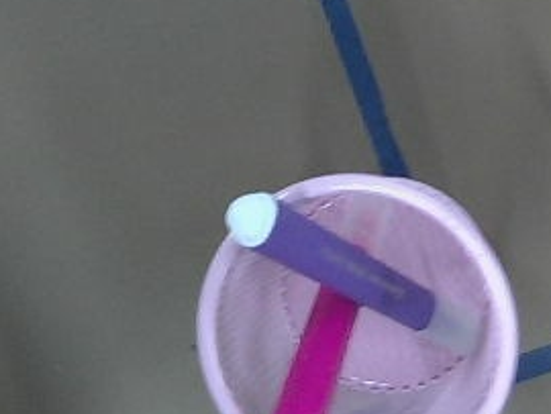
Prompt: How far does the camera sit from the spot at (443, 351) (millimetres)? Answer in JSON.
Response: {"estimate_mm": 351}

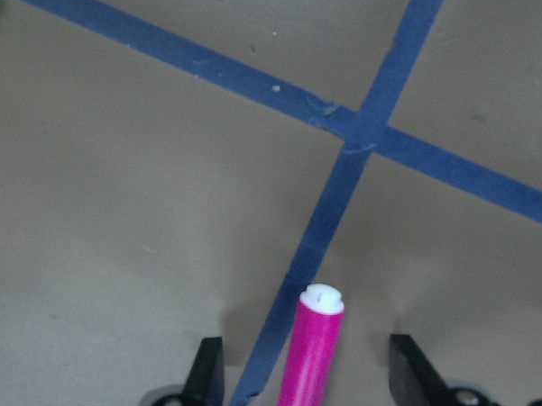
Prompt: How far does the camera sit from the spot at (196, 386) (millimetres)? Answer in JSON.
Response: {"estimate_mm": 116}

